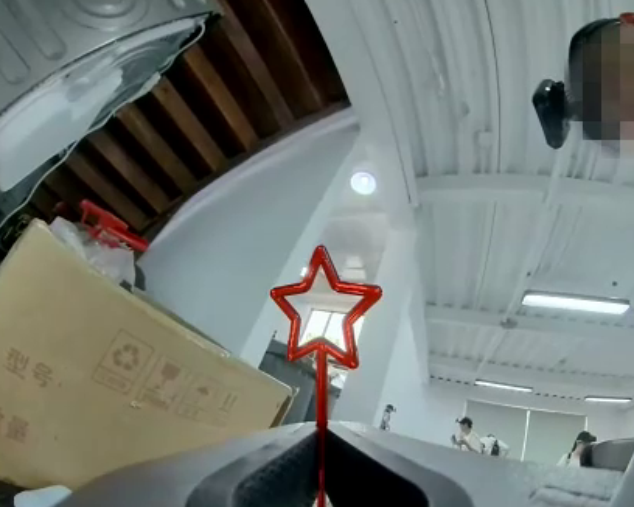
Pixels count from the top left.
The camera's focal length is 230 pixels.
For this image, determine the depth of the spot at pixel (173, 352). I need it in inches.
10.1 in.

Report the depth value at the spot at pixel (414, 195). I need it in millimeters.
1713 mm.

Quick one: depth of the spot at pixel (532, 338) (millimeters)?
2541 mm.

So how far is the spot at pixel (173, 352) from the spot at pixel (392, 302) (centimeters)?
144.6 cm.

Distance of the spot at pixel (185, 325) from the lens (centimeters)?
76.6 cm.

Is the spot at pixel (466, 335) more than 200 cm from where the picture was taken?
Yes.

